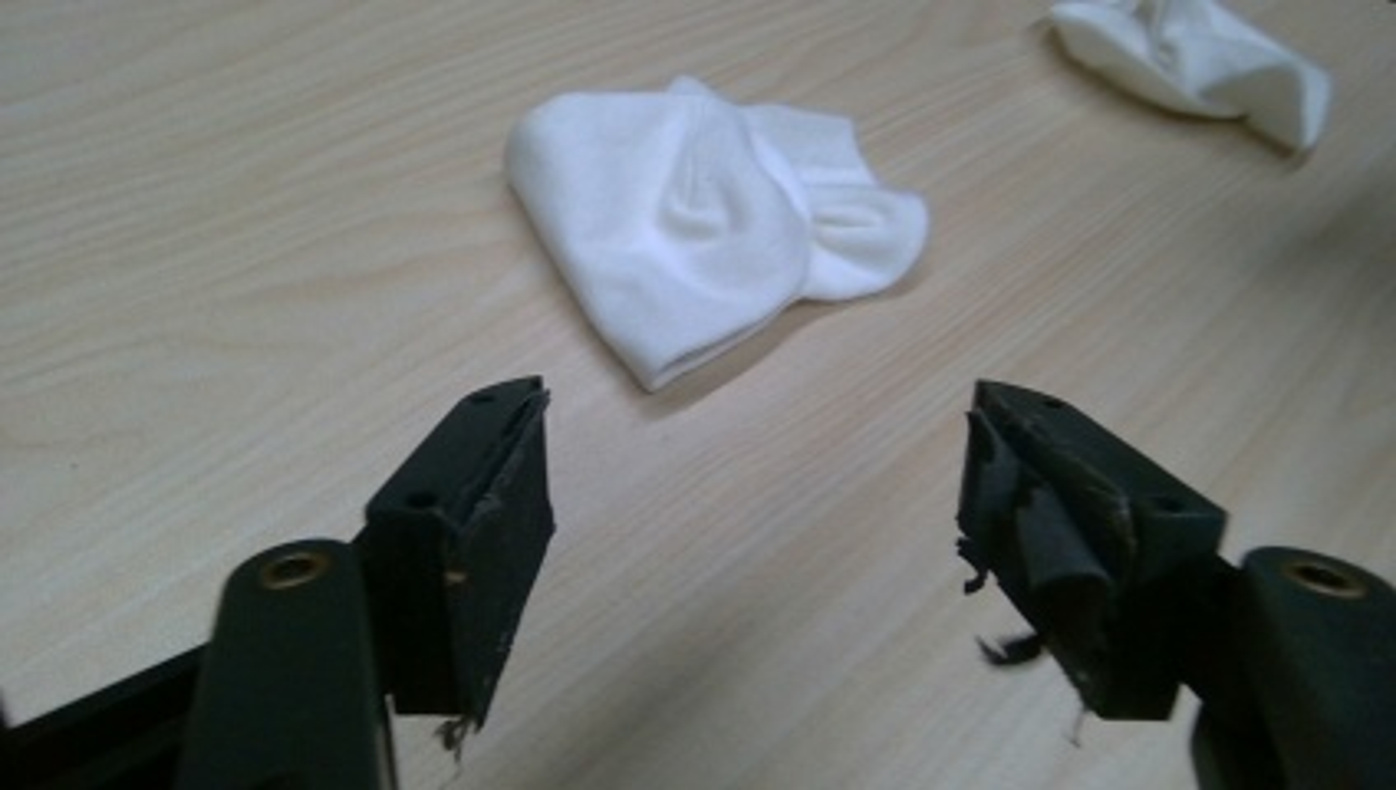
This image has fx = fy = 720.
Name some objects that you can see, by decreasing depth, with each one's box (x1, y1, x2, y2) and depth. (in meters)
white folded cloth: [1050, 0, 1330, 151], 0.256 m
white folded cloth: [507, 79, 928, 392], 0.182 m

